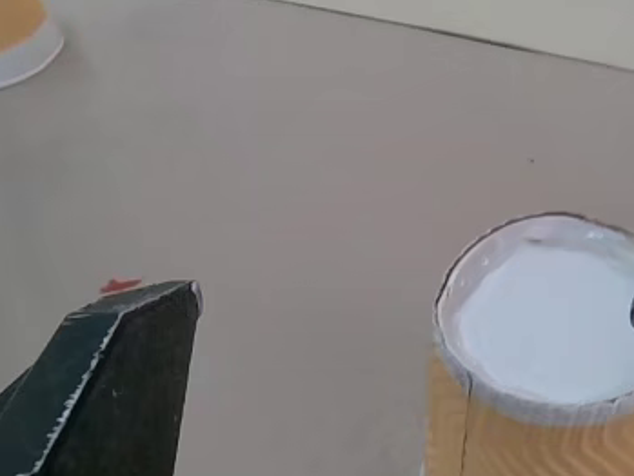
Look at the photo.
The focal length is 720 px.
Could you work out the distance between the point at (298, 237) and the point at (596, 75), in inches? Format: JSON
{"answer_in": 6.8}
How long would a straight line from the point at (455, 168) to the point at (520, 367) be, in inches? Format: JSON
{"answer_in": 7.2}
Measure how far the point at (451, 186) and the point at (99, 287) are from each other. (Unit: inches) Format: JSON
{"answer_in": 6.0}
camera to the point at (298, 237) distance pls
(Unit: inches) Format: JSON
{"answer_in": 11.7}
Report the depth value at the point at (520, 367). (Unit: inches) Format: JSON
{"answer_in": 5.6}
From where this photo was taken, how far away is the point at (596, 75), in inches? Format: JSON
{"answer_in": 13.7}
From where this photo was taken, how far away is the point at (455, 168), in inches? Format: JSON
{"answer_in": 12.4}
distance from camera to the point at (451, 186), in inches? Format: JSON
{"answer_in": 12.0}
